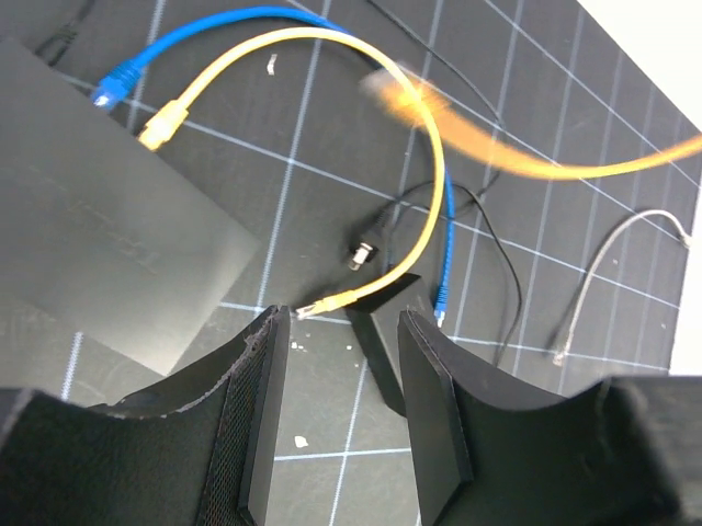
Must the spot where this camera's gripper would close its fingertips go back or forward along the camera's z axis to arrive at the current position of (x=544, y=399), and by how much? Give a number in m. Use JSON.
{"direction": "back", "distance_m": 0.086}

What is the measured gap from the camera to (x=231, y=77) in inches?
11.06

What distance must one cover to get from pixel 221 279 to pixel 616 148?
0.56 metres

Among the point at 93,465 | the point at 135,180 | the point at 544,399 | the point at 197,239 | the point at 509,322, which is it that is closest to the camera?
the point at 93,465

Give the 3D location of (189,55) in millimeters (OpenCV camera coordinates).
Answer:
(-101, -131, 265)

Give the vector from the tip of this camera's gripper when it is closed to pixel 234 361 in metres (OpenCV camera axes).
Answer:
(-0.023, 0.003, -0.054)

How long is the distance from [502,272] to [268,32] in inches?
12.52

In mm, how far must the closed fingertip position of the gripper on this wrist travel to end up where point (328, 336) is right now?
194

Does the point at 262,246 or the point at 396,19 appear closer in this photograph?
the point at 262,246

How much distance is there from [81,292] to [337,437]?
0.22 m

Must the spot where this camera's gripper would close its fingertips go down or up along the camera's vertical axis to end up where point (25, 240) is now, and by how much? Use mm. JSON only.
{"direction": "up", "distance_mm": 30}

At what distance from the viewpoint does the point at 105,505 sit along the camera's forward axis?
1.68 inches

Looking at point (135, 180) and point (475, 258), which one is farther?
point (475, 258)

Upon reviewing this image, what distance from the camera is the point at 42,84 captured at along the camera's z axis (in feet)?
0.67

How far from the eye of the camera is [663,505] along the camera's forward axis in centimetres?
3.2

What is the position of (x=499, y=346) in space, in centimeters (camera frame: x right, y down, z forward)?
(15.9, 8.8, 46.2)

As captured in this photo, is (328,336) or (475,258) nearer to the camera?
(328,336)

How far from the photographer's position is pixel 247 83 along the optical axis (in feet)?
0.94

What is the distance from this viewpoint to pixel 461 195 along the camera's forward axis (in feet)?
1.34

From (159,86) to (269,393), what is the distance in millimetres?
223

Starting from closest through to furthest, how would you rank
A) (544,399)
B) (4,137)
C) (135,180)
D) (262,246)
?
(544,399), (4,137), (135,180), (262,246)

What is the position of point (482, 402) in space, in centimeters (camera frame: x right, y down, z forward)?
(1.9, 2.0, 6.4)

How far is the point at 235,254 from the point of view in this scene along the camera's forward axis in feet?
0.87

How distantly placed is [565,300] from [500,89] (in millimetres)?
267

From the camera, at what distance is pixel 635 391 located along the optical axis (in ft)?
0.11

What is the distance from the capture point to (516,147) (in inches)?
17.78

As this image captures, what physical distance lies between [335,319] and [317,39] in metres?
0.21
